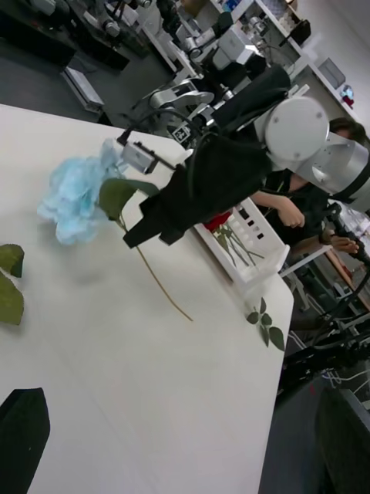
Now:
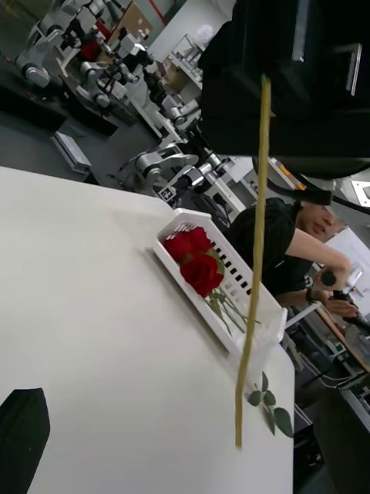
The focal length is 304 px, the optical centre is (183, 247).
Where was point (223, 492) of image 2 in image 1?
[220, 377]
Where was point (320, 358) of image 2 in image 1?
[327, 299]
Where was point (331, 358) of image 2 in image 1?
[338, 300]
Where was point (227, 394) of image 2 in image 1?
[228, 312]
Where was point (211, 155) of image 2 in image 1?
[227, 92]
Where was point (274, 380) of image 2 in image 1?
[273, 306]
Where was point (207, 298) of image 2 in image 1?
[215, 233]
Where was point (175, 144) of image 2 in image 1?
[189, 80]
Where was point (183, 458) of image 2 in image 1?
[189, 351]
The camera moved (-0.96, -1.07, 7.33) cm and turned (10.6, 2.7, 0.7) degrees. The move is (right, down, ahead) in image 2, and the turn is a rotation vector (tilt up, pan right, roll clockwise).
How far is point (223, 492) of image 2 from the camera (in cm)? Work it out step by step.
In image 1: (220, 377)
Lens distortion: too large to triangulate
Depth by eye: about 39.5 cm
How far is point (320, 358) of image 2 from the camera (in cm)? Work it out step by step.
In image 1: (327, 299)
Lens distortion: small
Corrected for the turn = (327, 299) rotated by (-10.6, -2.7, -0.7) degrees = (317, 356)
Shift in x = 317 - 320 = -3 px, too small to triangulate
Depth by eye: about 407.6 cm
